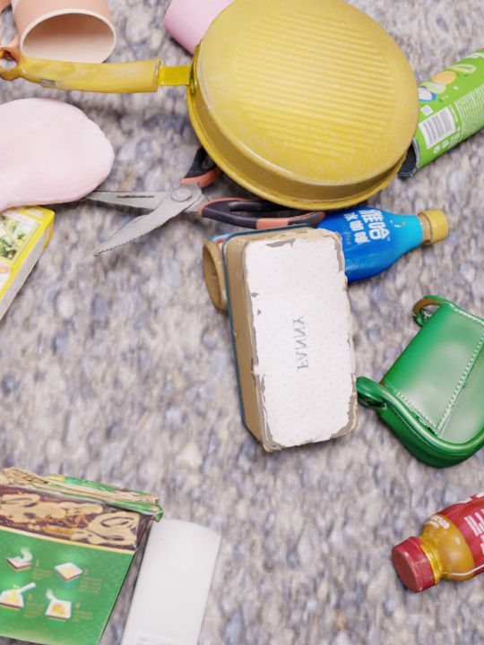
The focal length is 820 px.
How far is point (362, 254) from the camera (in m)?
0.683
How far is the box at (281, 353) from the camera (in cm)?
64.9
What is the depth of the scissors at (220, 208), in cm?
69.8
